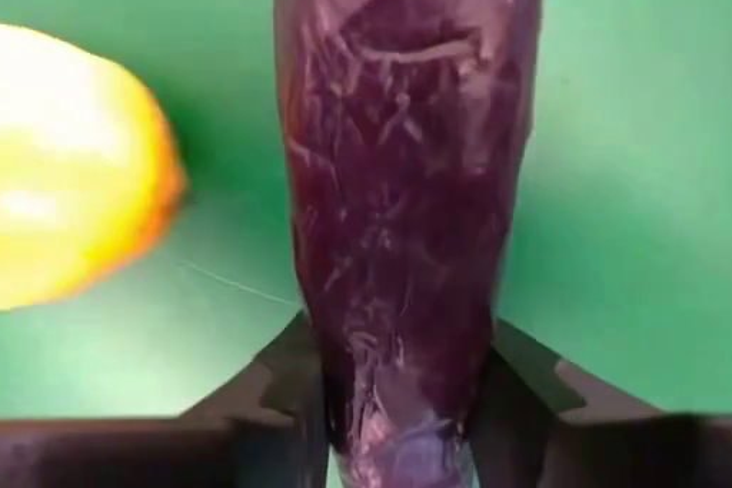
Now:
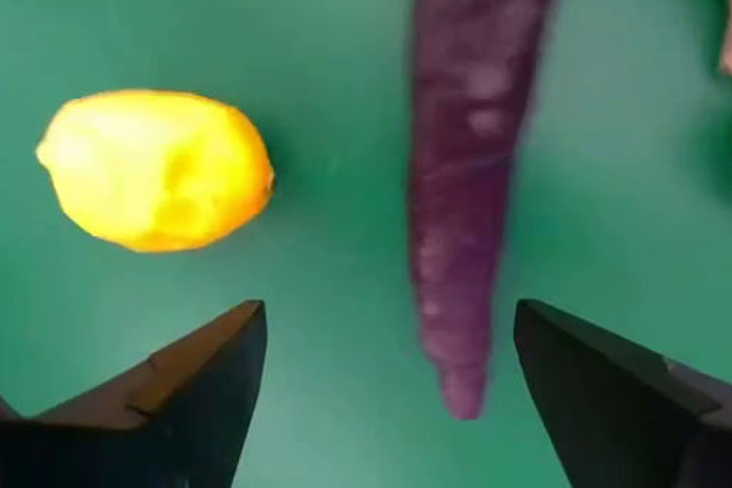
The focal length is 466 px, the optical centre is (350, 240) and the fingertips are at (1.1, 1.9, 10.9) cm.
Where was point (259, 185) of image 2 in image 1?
[149, 201]
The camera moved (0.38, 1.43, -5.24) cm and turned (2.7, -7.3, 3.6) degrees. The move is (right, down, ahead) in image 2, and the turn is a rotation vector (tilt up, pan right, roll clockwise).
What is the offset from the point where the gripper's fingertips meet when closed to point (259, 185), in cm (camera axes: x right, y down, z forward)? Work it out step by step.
In image 1: (149, 201)
Lens distortion: small
Without the rotation = (149, 201) rotated by (-2.7, 7.3, -3.6) degrees = (215, 235)
Parallax in y = 235 - 185 = 50 px
Pixels from centre = 235 - 240 = -5 px
Depth = (focal length * move down - pixels from centre * move ahead) / parallax = (466 * 1.43 - (-5) * (-5.24)) / 50 = (666.38 - 26.2) / 50 = 640.18 / 50 = 12.8 cm
Right of the camera = (x - centre x) * depth / focal length = (259 - 350) * 12.8 / 466 = -2.5 cm
Down from the camera = (y - centre y) * depth / focal length = (185 - 240) * 12.8 / 466 = -1.5 cm
From the fingertips = (right, down, depth) - fingertips = (-2.5, -1.5, 12.8) - (1.1, 1.9, 10.9) = (-3.6, -3.4, 1.9) cm
Between the fingers? no
